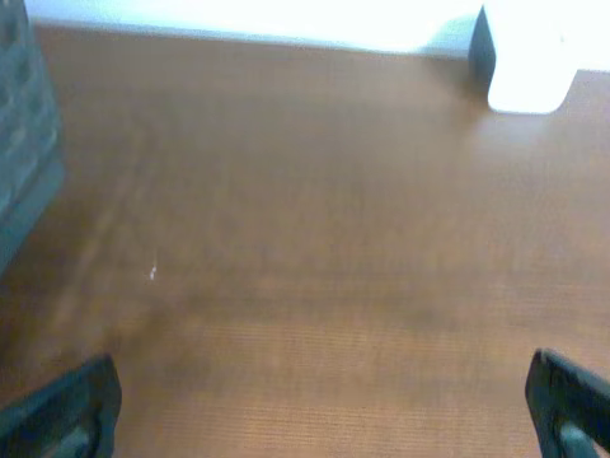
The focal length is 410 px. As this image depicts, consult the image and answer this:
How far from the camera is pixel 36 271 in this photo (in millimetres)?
281

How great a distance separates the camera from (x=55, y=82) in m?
0.447

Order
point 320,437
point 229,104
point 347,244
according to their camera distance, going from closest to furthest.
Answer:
1. point 320,437
2. point 347,244
3. point 229,104

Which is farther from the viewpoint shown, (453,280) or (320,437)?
(453,280)

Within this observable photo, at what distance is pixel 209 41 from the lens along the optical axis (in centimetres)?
53.2

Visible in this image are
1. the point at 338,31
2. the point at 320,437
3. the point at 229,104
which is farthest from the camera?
the point at 338,31

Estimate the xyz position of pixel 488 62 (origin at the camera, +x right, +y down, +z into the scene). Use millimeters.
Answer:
(208, -187, 454)

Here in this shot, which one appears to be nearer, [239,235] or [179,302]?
[179,302]

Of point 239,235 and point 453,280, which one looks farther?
point 239,235

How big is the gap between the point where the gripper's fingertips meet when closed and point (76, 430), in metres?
0.051

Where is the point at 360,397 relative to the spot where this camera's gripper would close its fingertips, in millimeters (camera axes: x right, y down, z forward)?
(27, 61, 136)

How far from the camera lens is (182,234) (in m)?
0.308

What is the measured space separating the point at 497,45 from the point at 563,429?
44.8 centimetres

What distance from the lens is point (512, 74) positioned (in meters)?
0.429

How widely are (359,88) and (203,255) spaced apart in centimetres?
28.3

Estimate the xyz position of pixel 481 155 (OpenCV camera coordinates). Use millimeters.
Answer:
(171, -71, 392)

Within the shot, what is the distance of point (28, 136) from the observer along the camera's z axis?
271mm

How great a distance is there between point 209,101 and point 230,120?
0.043m

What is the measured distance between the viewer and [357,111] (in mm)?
435

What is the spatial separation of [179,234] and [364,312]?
145 mm

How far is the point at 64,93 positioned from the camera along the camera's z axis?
432 millimetres

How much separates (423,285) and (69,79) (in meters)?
0.425

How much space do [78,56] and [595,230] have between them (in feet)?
1.850

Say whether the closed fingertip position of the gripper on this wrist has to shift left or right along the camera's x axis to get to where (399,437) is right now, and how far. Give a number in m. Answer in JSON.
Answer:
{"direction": "right", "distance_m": 0.047}

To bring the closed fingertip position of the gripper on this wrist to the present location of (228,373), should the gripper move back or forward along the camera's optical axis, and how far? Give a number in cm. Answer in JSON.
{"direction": "forward", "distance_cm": 14.3}

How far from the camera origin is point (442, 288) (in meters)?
0.284

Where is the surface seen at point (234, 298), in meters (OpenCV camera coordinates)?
(-0.046, 0.045, 0.272)
